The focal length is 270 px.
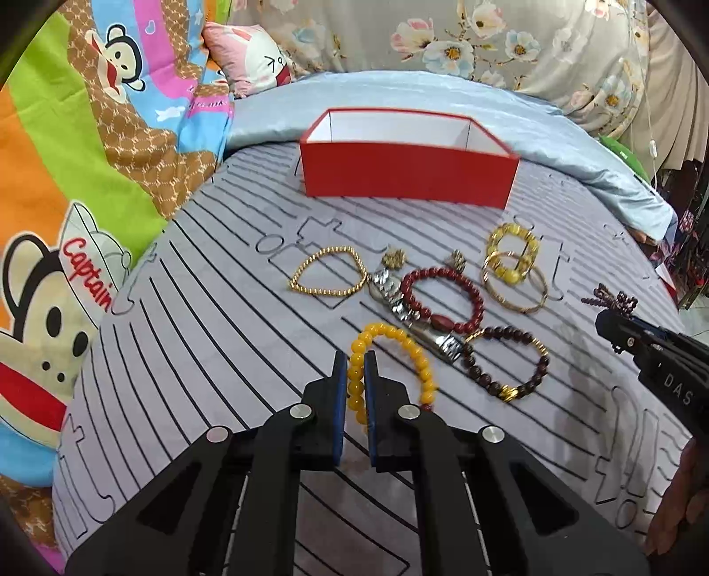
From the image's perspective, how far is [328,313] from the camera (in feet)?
0.602

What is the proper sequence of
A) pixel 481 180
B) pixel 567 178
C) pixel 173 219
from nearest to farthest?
pixel 481 180, pixel 173 219, pixel 567 178

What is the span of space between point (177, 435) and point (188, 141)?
46.2 cm

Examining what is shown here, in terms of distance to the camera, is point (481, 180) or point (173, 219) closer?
point (481, 180)

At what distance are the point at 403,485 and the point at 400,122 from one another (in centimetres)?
43.6

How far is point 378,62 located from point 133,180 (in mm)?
1061

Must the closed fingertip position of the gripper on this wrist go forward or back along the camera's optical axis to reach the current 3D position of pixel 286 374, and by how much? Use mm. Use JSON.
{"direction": "forward", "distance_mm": 24}

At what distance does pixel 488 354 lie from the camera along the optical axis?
160 mm

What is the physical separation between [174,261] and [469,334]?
10.27 inches

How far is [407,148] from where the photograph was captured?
230 mm

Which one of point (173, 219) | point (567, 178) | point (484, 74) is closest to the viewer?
point (173, 219)

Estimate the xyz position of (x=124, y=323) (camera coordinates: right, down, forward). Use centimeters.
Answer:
(-20.1, 3.1, 17.3)

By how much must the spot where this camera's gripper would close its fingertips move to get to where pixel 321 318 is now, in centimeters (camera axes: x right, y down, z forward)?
(-2.2, -1.4, 5.1)

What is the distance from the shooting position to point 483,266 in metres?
0.210

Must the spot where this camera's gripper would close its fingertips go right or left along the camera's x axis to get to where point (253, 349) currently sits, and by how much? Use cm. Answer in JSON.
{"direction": "left", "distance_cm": 6.5}

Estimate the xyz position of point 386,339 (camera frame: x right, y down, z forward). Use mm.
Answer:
(20, 33, 169)

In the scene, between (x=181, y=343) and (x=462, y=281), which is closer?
(x=181, y=343)

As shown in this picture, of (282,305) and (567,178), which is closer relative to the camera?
(282,305)

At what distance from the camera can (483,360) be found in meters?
0.157

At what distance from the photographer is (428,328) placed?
169mm

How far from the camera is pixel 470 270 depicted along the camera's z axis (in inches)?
8.17

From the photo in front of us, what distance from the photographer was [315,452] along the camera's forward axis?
61 millimetres

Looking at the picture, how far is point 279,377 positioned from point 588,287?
279 mm

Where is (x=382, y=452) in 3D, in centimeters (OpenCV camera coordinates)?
(0.7, 4.3, 6.2)

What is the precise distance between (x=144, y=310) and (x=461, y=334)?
0.250 meters

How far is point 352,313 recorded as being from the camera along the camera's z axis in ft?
0.604

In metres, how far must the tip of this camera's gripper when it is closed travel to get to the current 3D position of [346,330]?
0.045
